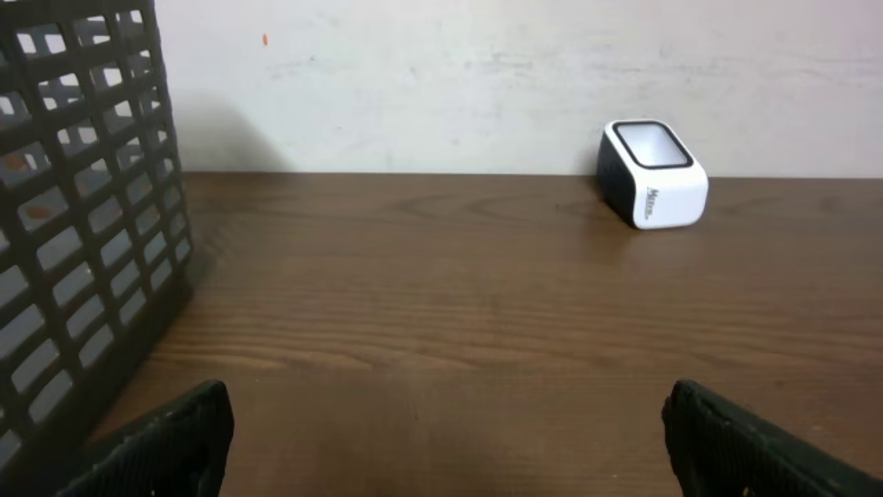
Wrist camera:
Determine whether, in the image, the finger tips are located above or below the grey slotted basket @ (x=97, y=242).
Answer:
below
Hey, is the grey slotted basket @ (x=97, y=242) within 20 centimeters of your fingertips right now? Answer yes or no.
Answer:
no
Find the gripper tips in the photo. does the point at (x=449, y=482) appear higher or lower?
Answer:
lower
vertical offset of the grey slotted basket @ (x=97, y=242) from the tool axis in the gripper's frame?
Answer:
3.6 centimeters down
